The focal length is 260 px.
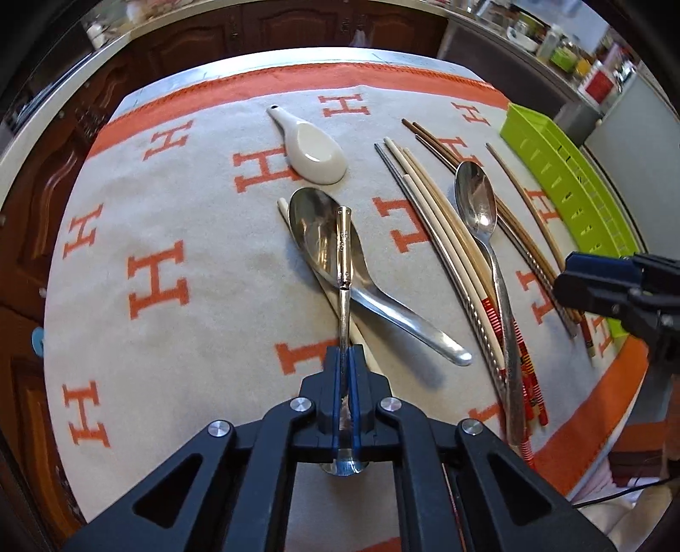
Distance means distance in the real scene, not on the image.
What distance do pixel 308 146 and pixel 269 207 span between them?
2.09 inches

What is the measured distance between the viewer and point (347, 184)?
17.3 centimetres

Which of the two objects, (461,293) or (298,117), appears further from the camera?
(298,117)

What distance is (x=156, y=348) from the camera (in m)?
0.120

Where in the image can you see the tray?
[565, 187]

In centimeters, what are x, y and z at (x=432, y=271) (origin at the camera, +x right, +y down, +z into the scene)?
(5.9, -1.0, 15.5)

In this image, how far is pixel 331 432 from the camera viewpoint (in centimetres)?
7.2

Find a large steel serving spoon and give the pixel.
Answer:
(331, 249)

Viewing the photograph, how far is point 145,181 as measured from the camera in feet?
0.523

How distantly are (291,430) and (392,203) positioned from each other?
153 millimetres

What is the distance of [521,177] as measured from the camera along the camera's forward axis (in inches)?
8.35

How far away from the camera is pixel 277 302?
138mm

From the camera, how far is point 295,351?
130mm

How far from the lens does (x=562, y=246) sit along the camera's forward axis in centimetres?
18.5

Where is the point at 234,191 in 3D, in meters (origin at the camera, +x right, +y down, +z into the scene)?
(-0.072, -0.067, 0.162)

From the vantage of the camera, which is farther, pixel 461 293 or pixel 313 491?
pixel 461 293

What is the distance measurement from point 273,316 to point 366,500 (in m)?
0.114

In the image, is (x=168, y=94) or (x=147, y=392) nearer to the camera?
(x=147, y=392)

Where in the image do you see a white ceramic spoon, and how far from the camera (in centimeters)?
[313, 149], 16.5 centimeters

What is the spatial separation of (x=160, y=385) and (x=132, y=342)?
0.033 metres
